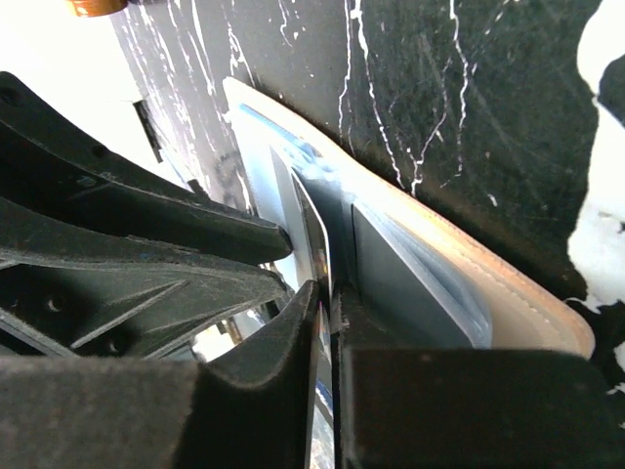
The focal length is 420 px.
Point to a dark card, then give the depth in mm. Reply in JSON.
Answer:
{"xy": [311, 223], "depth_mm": 146}

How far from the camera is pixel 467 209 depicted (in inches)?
3.27

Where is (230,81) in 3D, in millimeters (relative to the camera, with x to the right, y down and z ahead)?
(-33, -62, 176)

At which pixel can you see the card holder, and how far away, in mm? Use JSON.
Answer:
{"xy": [500, 293], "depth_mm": 78}

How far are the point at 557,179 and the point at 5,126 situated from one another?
0.562 feet

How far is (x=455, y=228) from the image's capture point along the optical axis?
0.088 m

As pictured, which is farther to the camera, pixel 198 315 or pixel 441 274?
pixel 198 315

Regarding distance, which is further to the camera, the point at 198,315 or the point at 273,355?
the point at 198,315

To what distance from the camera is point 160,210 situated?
17.2 cm

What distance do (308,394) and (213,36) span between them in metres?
0.154

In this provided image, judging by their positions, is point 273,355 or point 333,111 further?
point 333,111

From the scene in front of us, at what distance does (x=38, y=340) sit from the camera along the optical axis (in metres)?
0.156

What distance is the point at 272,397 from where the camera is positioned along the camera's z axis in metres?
0.051

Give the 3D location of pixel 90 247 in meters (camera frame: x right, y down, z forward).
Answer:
(-0.072, 0.004, 0.144)

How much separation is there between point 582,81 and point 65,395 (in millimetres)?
65

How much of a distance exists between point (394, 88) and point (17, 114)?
13.9 centimetres

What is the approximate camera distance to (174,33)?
0.808 feet

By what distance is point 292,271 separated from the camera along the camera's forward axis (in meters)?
0.196

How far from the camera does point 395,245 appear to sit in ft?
0.351
